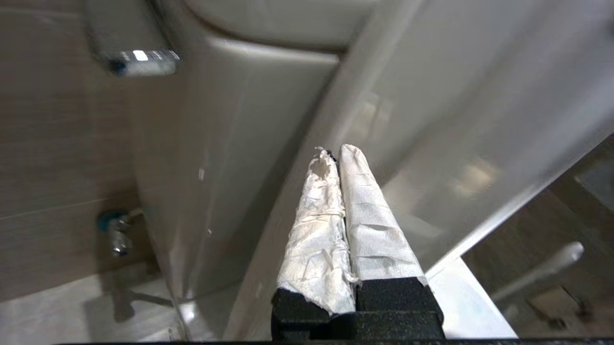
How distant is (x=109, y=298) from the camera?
0.676 meters

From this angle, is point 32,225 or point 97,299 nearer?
point 32,225

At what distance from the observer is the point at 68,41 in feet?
1.039

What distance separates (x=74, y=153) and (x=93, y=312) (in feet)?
1.371

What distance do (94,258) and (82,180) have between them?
25.5 centimetres

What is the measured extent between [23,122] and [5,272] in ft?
1.192

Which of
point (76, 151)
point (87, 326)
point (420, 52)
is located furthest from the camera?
point (87, 326)

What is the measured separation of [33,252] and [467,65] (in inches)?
27.92

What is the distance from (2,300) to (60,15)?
62.2 centimetres

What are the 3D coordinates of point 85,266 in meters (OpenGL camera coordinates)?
(-0.468, -0.189, -0.643)

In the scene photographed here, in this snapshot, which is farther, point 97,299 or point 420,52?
point 97,299

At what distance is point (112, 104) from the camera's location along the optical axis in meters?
0.392

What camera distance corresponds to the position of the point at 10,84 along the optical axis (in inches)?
12.74

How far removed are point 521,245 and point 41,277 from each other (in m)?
1.449

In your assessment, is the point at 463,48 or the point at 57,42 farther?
the point at 57,42

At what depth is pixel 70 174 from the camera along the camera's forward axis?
44.8 cm

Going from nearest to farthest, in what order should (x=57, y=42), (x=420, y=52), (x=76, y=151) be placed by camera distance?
(x=420, y=52) < (x=57, y=42) < (x=76, y=151)

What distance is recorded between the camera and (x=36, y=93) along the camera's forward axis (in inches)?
13.44

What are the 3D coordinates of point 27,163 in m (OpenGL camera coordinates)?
(-0.369, 0.017, -0.402)

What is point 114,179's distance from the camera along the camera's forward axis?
494 mm

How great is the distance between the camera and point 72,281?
66.8 cm

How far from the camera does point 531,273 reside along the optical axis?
1089 millimetres

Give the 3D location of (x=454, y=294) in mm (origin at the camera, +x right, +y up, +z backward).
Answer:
(200, -162, -423)
